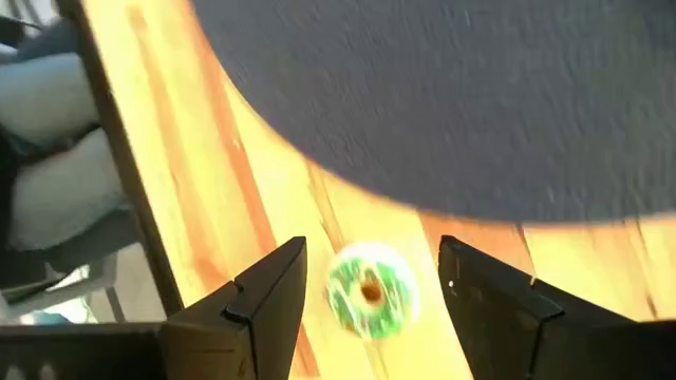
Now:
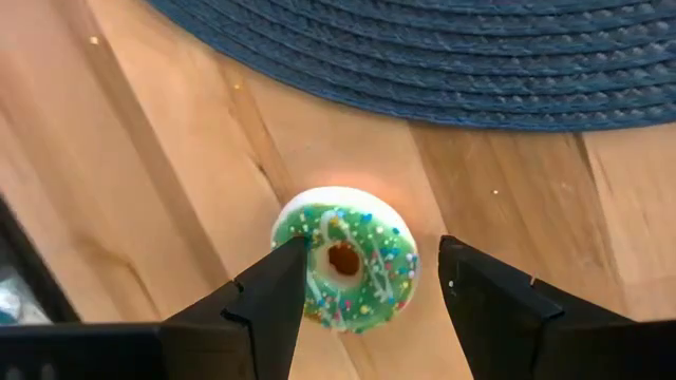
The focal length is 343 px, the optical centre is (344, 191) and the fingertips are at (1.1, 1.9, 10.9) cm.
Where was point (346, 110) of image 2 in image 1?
[381, 200]
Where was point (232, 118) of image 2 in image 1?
[311, 198]
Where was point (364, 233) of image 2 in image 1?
[386, 275]
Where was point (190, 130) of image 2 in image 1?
[284, 200]
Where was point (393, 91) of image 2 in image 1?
[409, 192]
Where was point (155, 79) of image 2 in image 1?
[268, 171]
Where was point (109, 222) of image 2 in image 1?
[222, 251]
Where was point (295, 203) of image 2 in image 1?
[344, 252]
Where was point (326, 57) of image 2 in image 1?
[371, 170]
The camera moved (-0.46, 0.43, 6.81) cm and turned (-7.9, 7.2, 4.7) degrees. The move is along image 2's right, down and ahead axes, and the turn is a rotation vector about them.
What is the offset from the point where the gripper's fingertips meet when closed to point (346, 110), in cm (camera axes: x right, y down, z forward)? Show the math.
Match in image 1: (381, 200)
Lens distortion: small
Without the rotation = (381, 200) rotated by (7.9, -7.2, -4.7) degrees = (336, 151)
Parallax in y = 151 - 110 = 41 px
Pixels from centre = 151 - 191 = -40 px
Depth = (focal length × move down - pixels from centre × move ahead) / parallax = (343 × 0.43 - (-40) × 6.81) / 41 = (147.49 - (-272.4)) / 41 = 419.89 / 41 = 10.2 cm
Right of the camera = (x - centre x) × depth / focal length = (346 - 344) × 10.2 / 343 = 0.1 cm
Down from the camera = (y - centre y) × depth / focal length = (110 - 191) × 10.2 / 343 = -2.4 cm
From the fingertips = (right, down, depth) - fingertips = (0.1, -2.4, 10.2) - (1.1, 1.9, 10.9) = (-1.0, -4.3, -0.7) cm
Would closing now pinch that exact spot? no
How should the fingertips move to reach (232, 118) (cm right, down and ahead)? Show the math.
Match in image 1: (311, 198)
Lens distortion: small
Without the rotation = (311, 198) rotated by (7.9, -7.2, -4.7) degrees = (265, 155)
Parallax in y = 155 - 118 = 37 px
Pixels from centre = 155 - 191 = -36 px
Depth = (focal length × move down - pixels from centre × move ahead) / parallax = (343 × 0.43 - (-36) × 6.81) / 37 = (147.49 - (-245.16)) / 37 = 392.65 / 37 = 10.6 cm
Right of the camera = (x - centre x) × depth / focal length = (232 - 344) × 10.6 / 343 = -3.5 cm
Down from the camera = (y - centre y) × depth / focal length = (118 - 191) × 10.6 / 343 = -2.3 cm
From the fingertips = (right, down, depth) - fingertips = (-3.5, -2.3, 10.6) - (1.1, 1.9, 10.9) = (-4.6, -4.2, -0.3) cm
Would closing now pinch that exact spot? no
